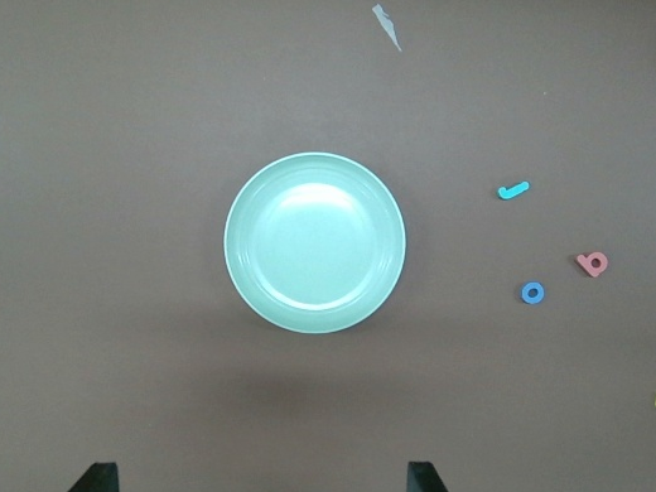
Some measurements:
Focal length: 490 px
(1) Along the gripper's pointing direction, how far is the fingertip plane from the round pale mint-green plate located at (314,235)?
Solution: Still 0.397 meters.
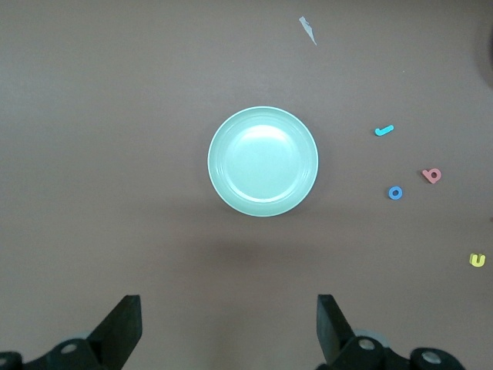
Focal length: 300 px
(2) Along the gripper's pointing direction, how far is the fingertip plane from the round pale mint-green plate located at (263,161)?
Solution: Still 0.399 meters.
